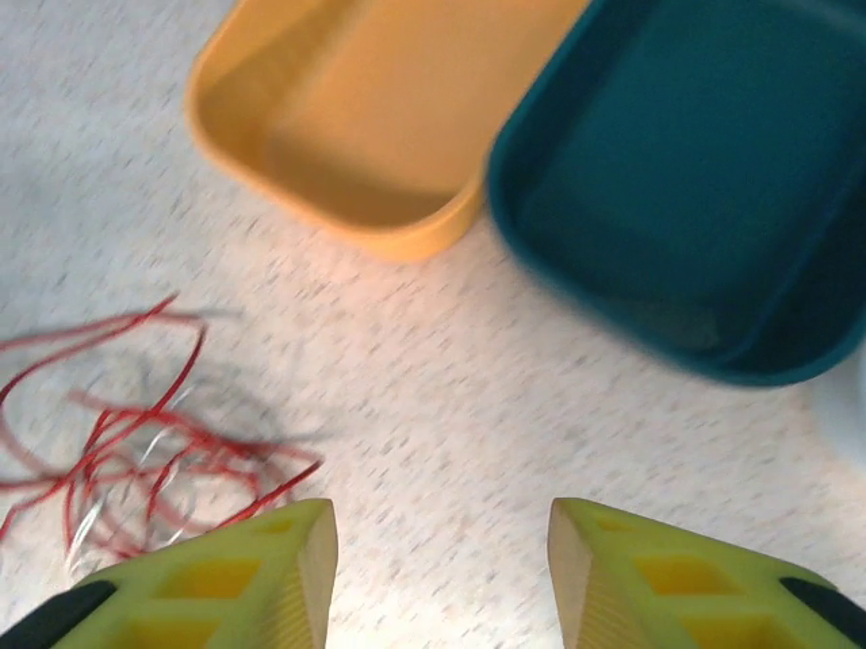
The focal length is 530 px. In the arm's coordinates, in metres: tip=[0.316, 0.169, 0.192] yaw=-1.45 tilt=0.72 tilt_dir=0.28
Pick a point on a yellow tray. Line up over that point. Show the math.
Yellow tray: pixel (356, 108)
Spot straight below the gripper: (489, 488)
Error right in the picture ≈ -0.072 m
Error up in the picture ≈ 0.219 m
Picture right, in the arm's axes = (cos(yaw), sin(yaw)) = (cos(-1.45), sin(-1.45)) = (0.121, -0.993)
Picture up, in the arm's axes = (-sin(yaw), cos(yaw)) = (0.993, 0.121)
Move = error right × picture right + error up × picture up = -0.072 × (0.121, -0.993) + 0.219 × (0.993, 0.121) = (0.209, 0.098) m
Target = tip + move = (0.316, 0.169) + (0.209, 0.098) = (0.525, 0.267) m
Length of the move = √(0.209² + 0.098²) = 0.231 m
Lined up to begin with (within 0.02 m)? 0.231 ≥ 0.02, so no
